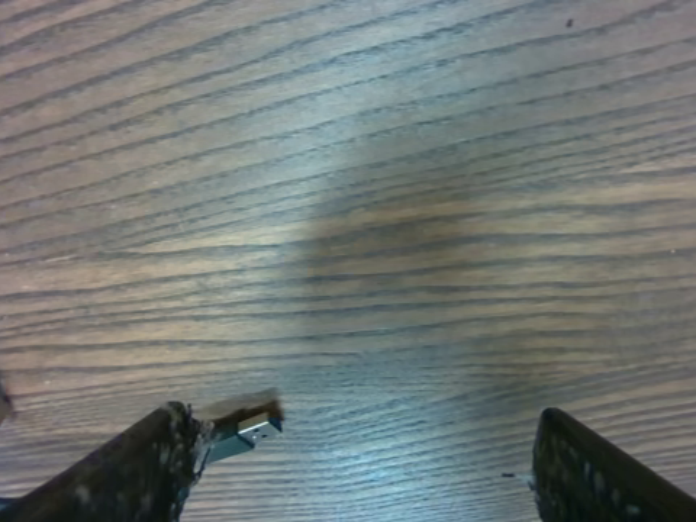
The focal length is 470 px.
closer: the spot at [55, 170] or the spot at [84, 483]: The spot at [84, 483]
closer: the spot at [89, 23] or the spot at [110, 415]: The spot at [89, 23]
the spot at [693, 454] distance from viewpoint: 17.2 centimetres
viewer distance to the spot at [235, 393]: 18.6 centimetres
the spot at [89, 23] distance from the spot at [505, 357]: 18.7 centimetres
